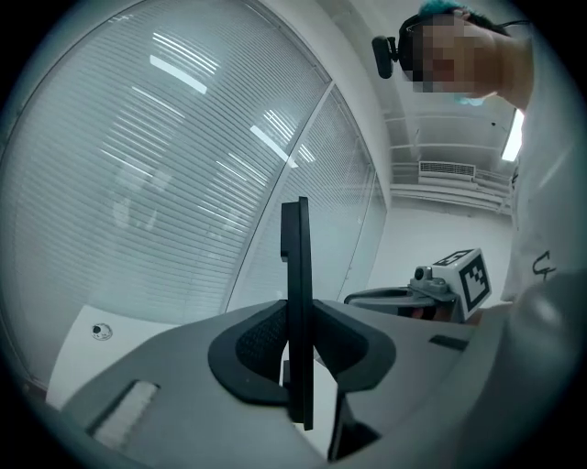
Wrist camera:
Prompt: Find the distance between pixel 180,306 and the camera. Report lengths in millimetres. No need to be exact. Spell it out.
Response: Three hundred eighty-six millimetres

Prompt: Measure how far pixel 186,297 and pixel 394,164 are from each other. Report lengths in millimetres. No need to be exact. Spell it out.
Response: Three thousand one hundred seventy-three millimetres

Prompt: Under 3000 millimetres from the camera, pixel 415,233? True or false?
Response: True

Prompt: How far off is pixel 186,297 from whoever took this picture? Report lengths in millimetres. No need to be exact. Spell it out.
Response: Four hundred three millimetres

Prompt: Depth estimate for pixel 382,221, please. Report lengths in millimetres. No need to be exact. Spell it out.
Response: Two thousand sixty-six millimetres

